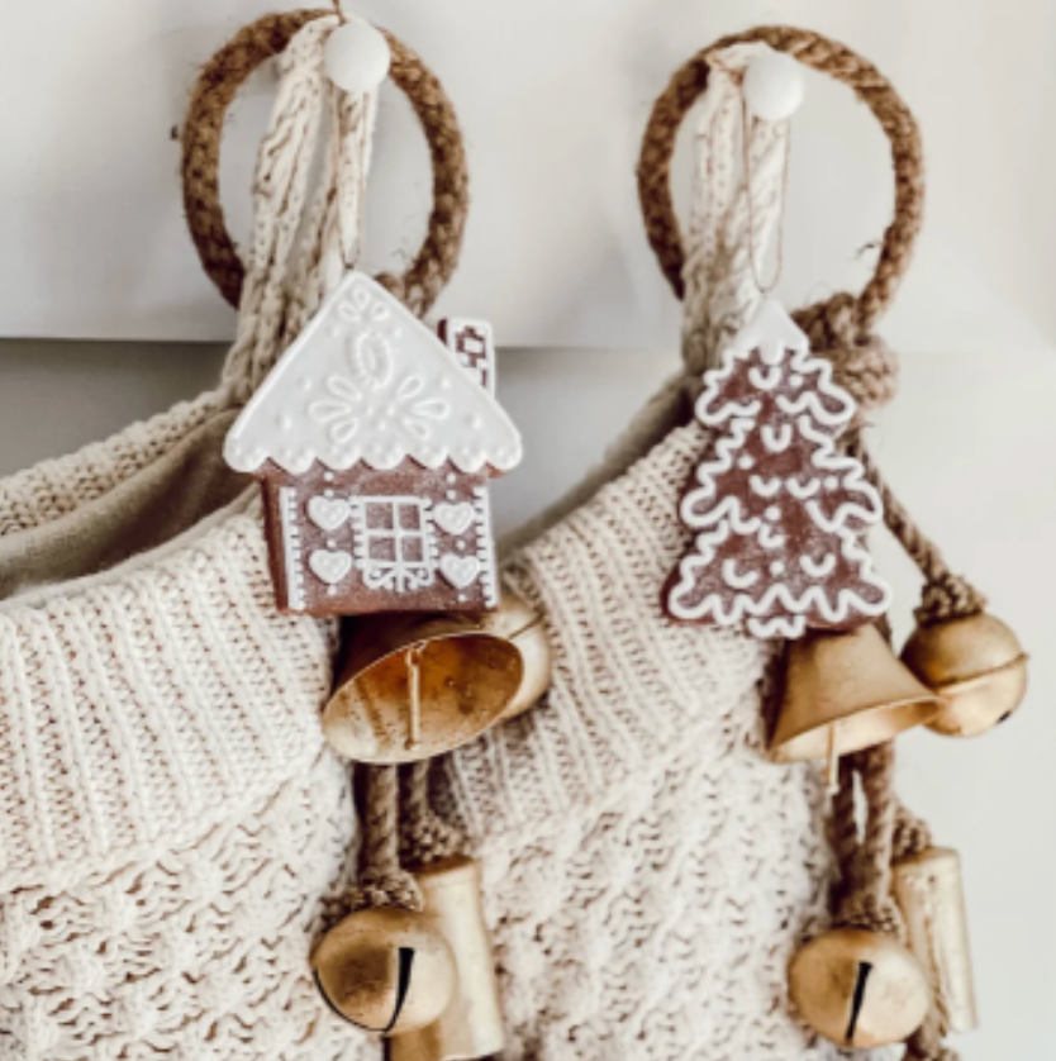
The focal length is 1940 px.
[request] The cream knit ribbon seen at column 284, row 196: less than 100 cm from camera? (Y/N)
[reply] Y.
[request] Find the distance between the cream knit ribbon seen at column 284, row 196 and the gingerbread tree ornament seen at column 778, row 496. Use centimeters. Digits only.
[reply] 14.5
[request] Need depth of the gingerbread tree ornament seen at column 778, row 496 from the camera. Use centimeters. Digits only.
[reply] 48.1
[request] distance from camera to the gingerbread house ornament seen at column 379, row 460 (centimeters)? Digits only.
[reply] 45.1
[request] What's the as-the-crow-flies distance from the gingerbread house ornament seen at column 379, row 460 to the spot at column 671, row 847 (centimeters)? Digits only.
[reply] 12.2
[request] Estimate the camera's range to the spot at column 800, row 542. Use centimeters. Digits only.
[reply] 48.0
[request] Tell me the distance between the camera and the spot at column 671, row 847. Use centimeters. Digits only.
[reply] 48.2
